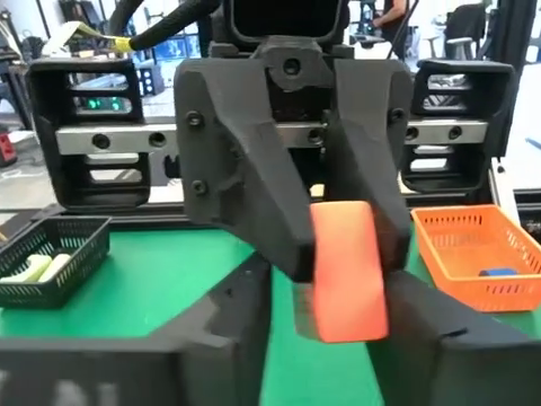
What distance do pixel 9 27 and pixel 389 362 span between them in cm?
488.0

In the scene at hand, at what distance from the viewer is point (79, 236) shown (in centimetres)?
55.9

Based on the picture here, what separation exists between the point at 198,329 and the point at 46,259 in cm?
51.6

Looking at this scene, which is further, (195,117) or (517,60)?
(517,60)

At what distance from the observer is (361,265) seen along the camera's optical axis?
0.082 metres

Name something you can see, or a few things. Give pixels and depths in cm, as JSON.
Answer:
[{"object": "red bar", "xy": [348, 271], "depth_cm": 8.1}]

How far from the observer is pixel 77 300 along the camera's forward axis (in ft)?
1.506

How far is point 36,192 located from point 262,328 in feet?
11.357

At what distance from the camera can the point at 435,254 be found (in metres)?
0.389

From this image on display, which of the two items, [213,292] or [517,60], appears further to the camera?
[517,60]

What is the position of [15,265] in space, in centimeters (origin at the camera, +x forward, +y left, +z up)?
(49.0, 34.2, -8.4)

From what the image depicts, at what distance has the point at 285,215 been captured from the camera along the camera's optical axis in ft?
0.276

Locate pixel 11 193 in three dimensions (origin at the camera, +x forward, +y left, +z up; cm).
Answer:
(299.9, 211.3, 7.8)

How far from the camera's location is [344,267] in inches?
3.20

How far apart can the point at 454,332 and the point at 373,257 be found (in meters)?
0.026

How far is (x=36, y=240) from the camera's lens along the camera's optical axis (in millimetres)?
532

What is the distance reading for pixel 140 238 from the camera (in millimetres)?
582

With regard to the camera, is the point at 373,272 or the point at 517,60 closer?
the point at 373,272
